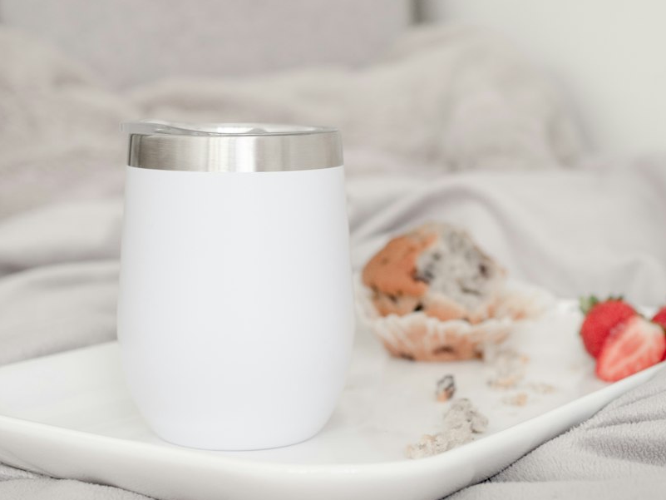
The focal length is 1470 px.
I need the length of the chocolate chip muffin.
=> Approximately 0.071 meters.
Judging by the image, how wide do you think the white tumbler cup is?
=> Approximately 0.089 meters.
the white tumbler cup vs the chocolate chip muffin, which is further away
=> The chocolate chip muffin.
